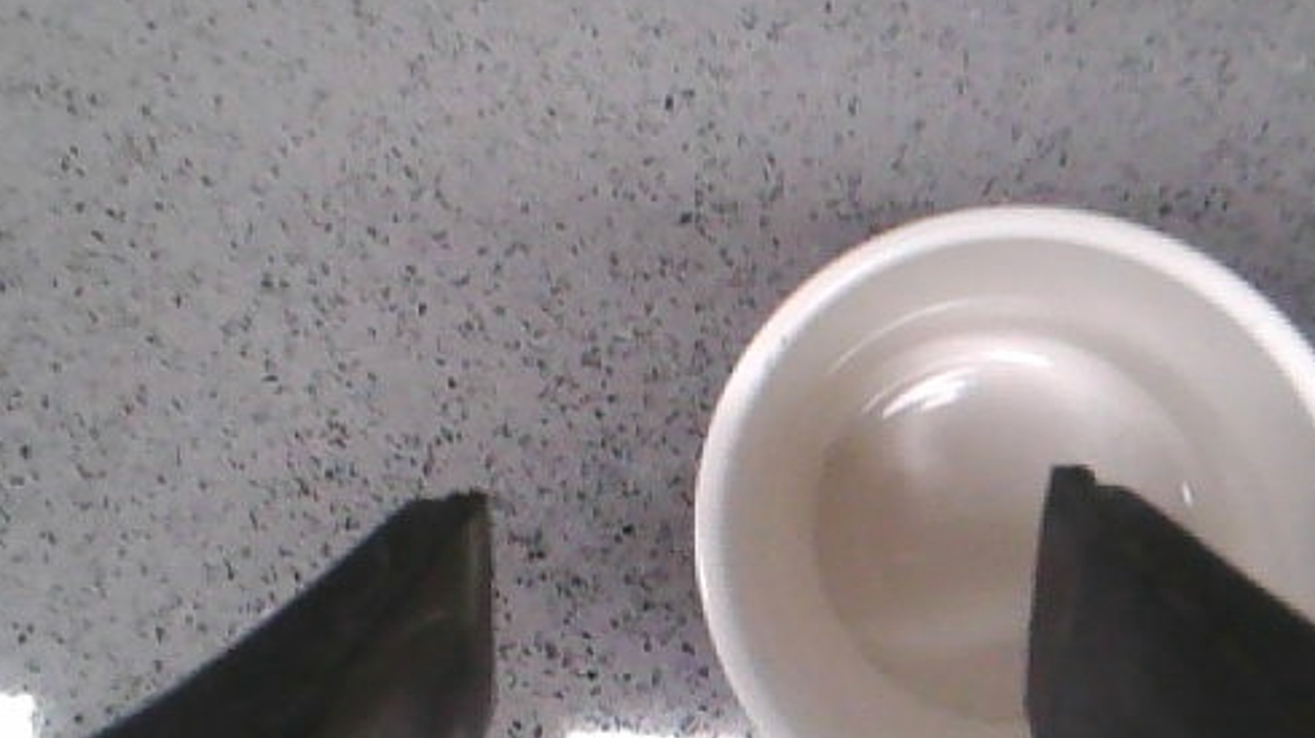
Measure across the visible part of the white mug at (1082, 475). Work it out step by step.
Actual size ≈ 9.3 cm
Endpoints: (757, 725), (1285, 320)
Size in pixels = √((1285 - 757)² + (725 - 320)²) = 665 px
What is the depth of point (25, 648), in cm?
28.8
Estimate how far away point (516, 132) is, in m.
0.302
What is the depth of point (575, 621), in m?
0.274
